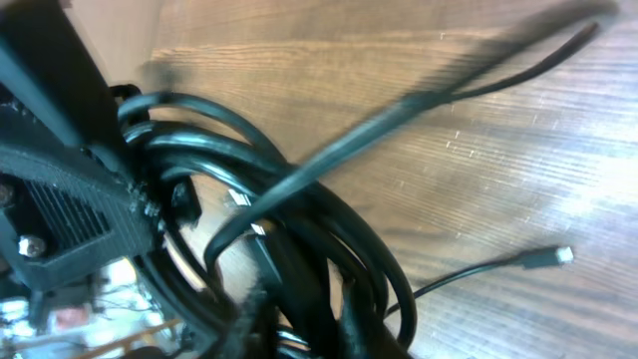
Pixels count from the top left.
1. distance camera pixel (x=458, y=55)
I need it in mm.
265 mm.
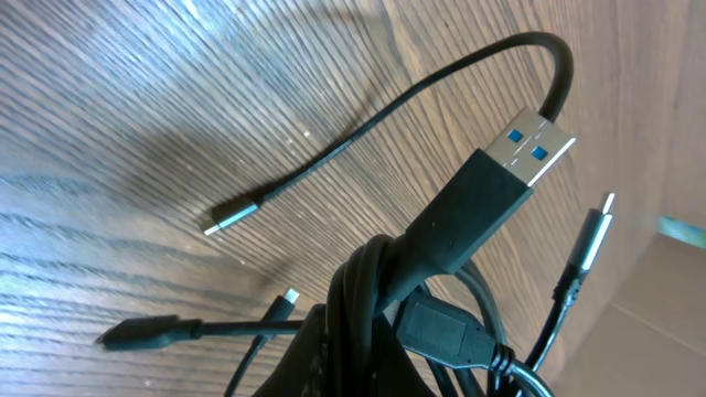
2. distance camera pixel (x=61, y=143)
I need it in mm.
134 mm.
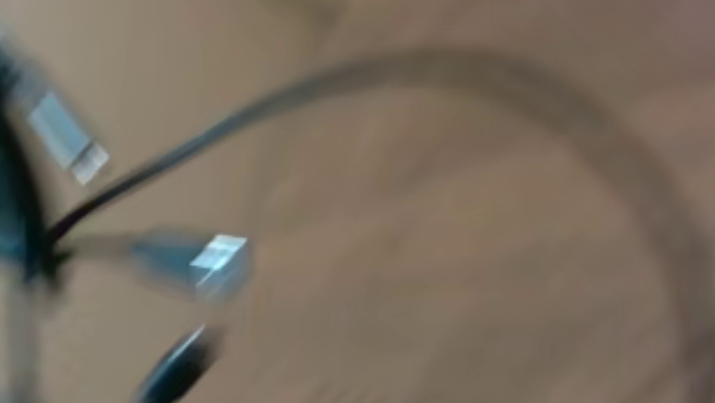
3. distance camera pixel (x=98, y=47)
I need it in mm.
1023 mm.
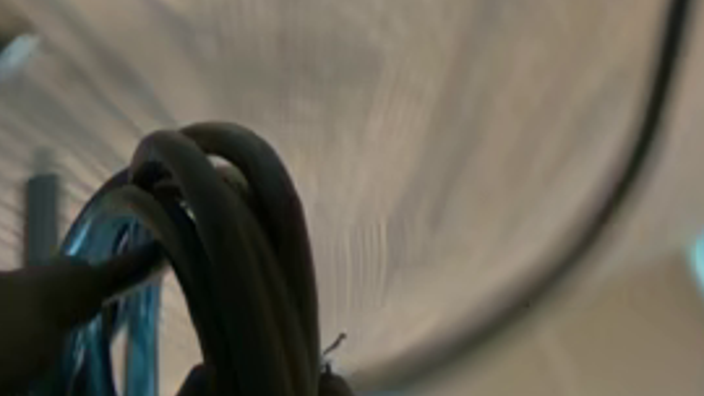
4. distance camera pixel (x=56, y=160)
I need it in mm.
244 mm.
